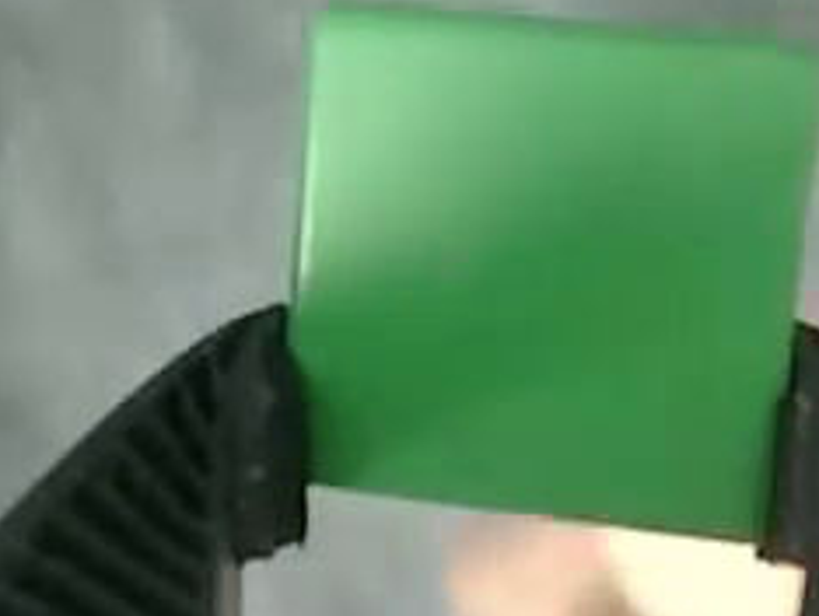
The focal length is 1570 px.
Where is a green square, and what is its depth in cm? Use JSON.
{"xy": [547, 236], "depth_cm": 12.0}
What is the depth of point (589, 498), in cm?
12.1
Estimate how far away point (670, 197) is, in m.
0.119
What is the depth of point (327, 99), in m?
0.121
